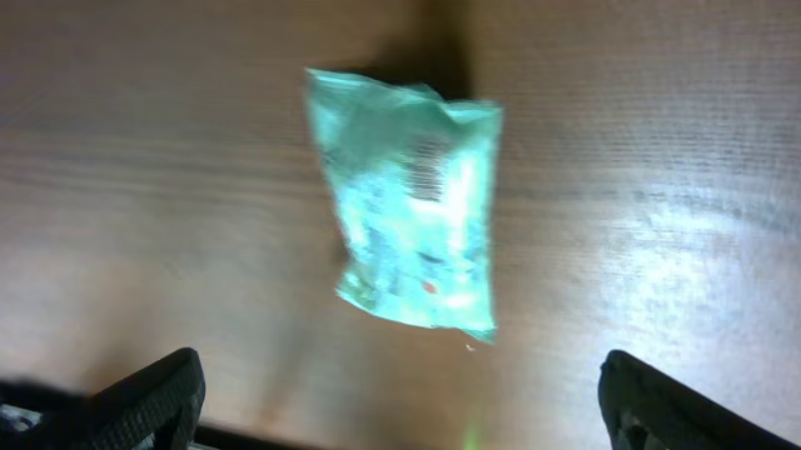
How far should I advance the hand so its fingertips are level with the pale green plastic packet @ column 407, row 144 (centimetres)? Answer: 6.3 cm
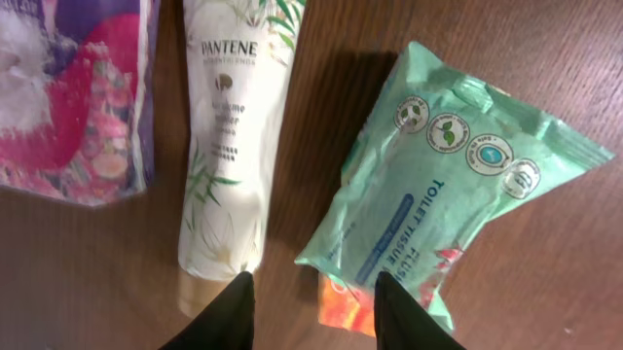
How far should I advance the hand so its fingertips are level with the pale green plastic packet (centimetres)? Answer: 4.3 cm
